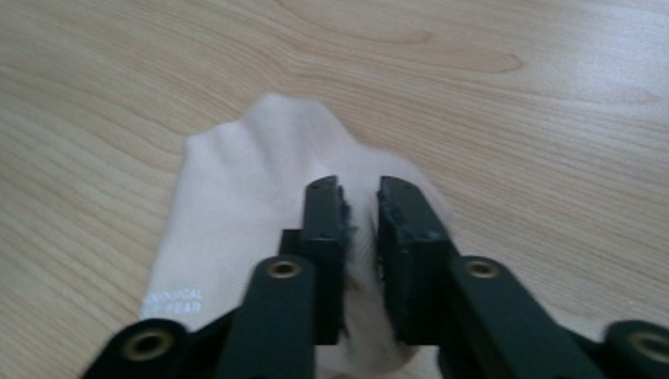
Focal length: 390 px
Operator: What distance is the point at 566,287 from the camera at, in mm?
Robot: Maybe 120mm.
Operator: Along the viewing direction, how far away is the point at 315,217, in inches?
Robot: Approximately 3.2in.
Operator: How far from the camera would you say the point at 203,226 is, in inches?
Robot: The point at 203,226 sits about 4.3in away.
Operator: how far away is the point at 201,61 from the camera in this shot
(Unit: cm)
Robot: That's 19.1cm.
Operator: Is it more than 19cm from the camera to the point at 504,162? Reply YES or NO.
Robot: NO
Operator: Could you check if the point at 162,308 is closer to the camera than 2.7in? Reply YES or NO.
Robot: NO
